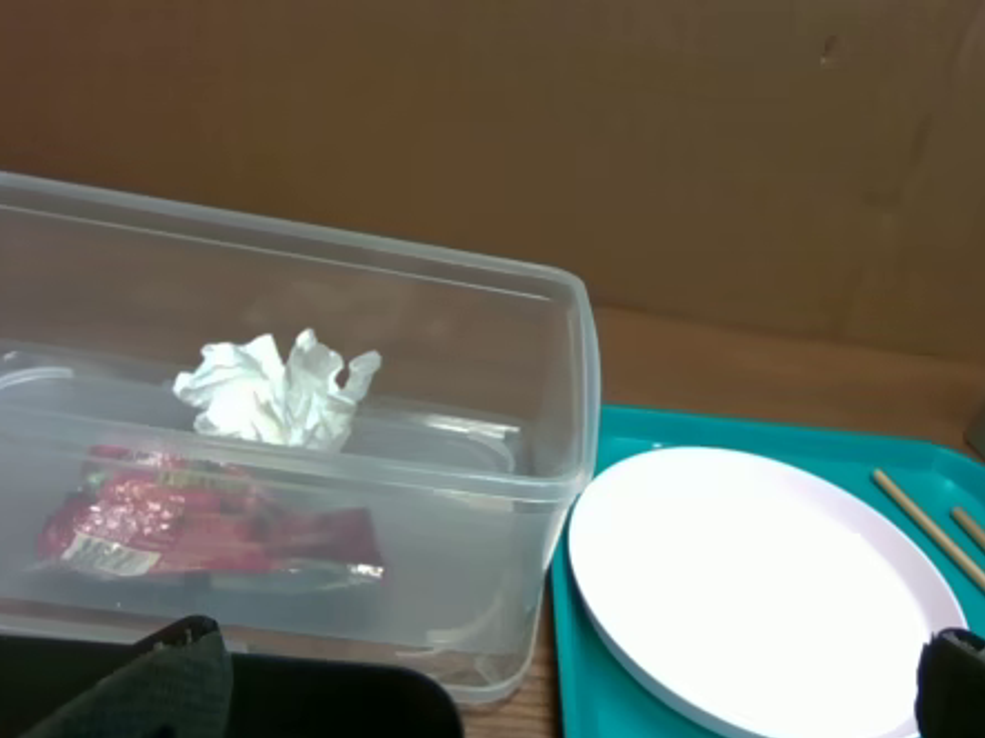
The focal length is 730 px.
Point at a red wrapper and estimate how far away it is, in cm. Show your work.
Location: (167, 514)
Endpoints: (61, 509), (371, 532)
Span in the image = sqrt((371 - 61)**2 + (532 - 509)**2) = 311 px
Actual span ~ 10.8 cm
Distance from the camera = focal length * actual span / span in the image = 730 * 10.8 / 311 = 25.4 cm
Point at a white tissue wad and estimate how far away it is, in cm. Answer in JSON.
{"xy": [272, 401], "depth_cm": 32.9}
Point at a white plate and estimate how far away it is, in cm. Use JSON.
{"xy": [770, 603], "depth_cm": 33.9}
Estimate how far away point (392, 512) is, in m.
0.24
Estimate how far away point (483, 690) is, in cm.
27.0
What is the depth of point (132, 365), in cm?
39.3
